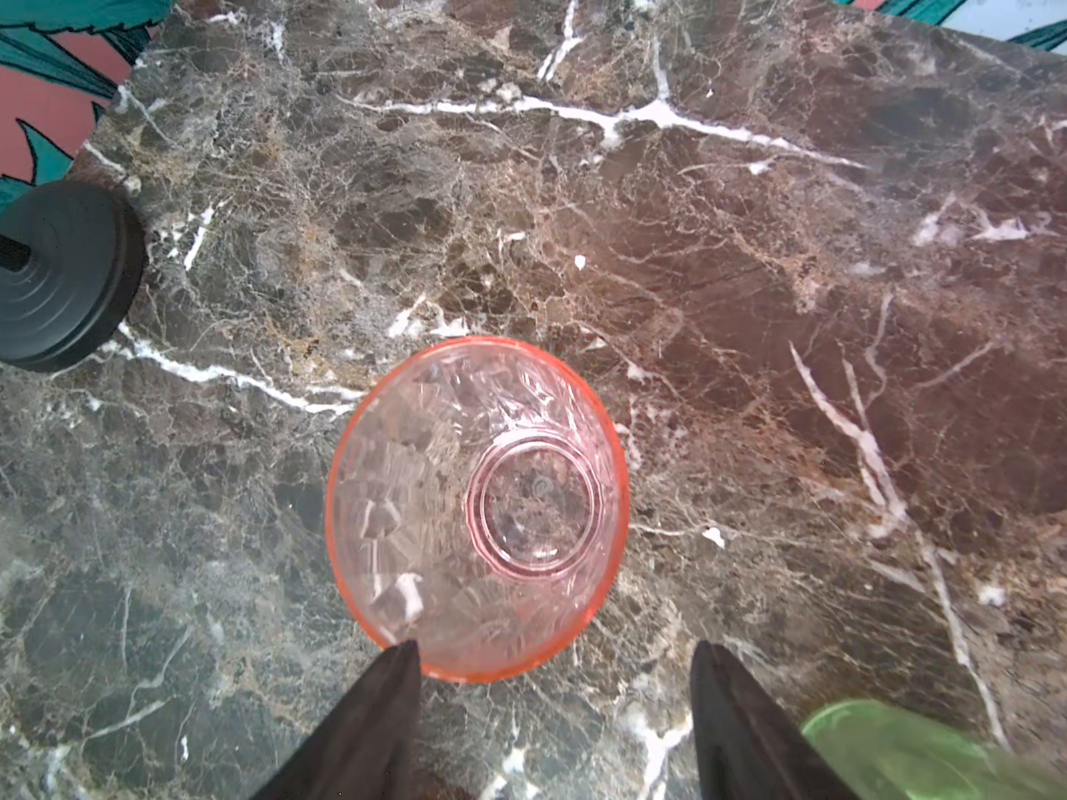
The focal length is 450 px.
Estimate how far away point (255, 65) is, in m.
0.291
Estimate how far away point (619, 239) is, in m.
0.224
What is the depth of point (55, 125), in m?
0.334
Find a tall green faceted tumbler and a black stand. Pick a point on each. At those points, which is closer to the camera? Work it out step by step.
Tall green faceted tumbler: at (897, 757), depth ≈ 16.5 cm
Black stand: at (57, 259), depth ≈ 26.1 cm
Comparison: 16.5 < 26.1
Answer: tall green faceted tumbler
